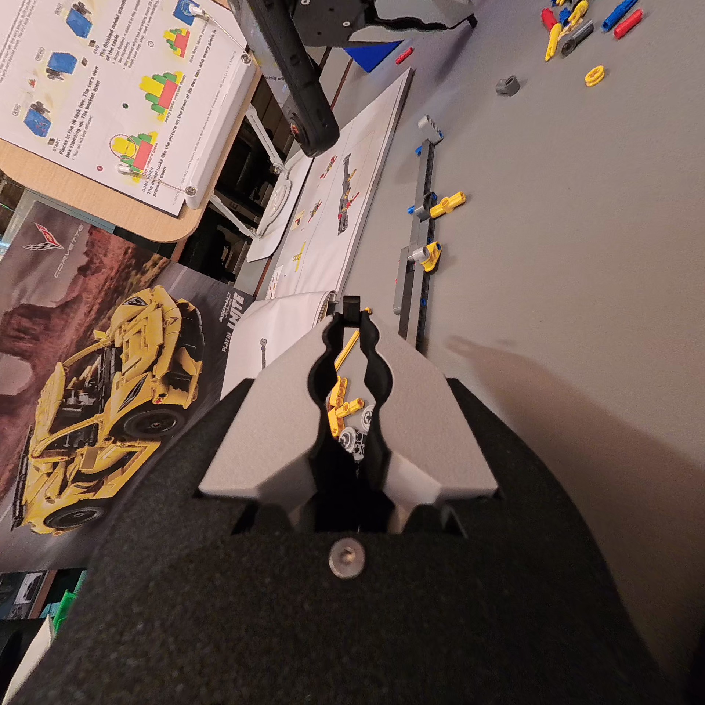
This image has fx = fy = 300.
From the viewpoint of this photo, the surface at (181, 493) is 2.5 in away.
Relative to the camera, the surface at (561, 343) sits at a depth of 5.1 in.
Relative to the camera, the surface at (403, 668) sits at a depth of 1.5 in.
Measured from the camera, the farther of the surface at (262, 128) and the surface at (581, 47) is the surface at (262, 128).
